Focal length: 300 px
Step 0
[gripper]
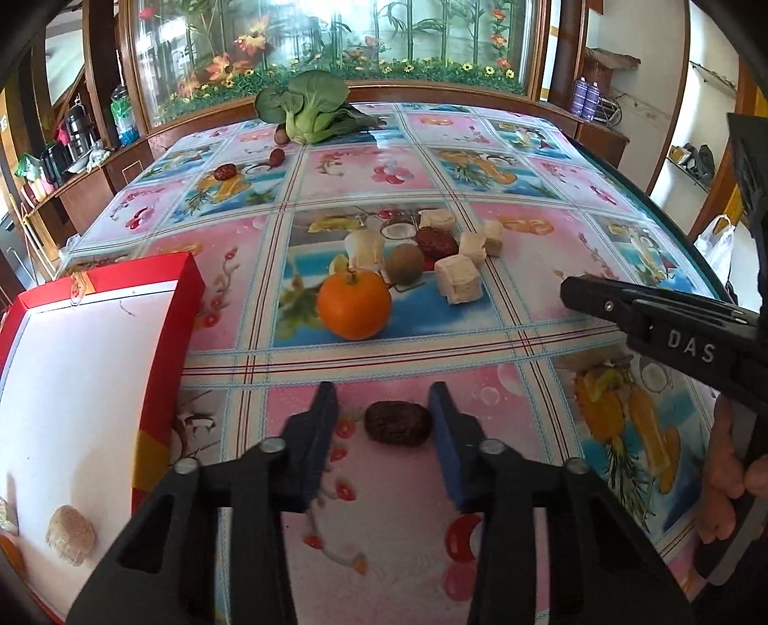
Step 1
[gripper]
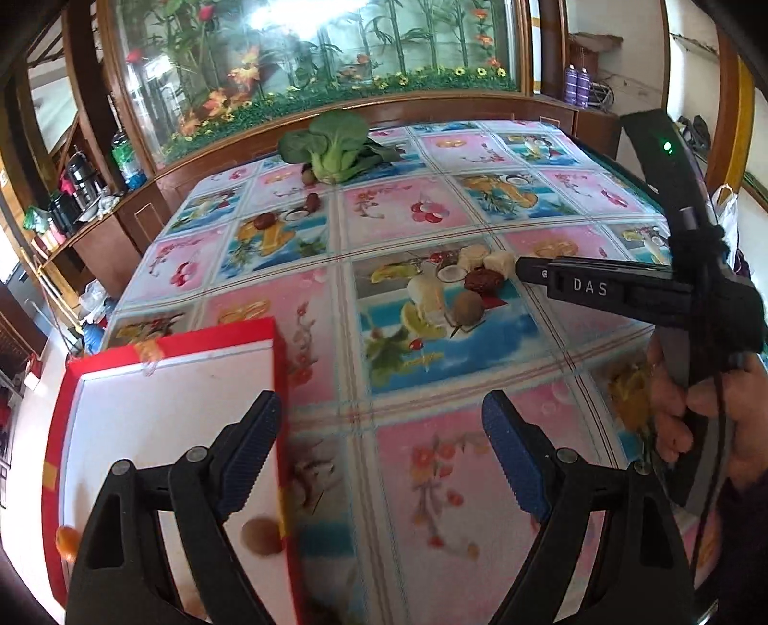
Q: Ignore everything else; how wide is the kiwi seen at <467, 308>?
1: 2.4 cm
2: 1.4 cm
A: 1: 2.4 cm
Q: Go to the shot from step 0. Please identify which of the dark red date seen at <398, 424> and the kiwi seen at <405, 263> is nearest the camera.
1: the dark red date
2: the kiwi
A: 1: the dark red date
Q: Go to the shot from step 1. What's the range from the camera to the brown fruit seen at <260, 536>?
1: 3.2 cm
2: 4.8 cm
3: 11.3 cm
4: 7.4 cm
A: 3: 11.3 cm
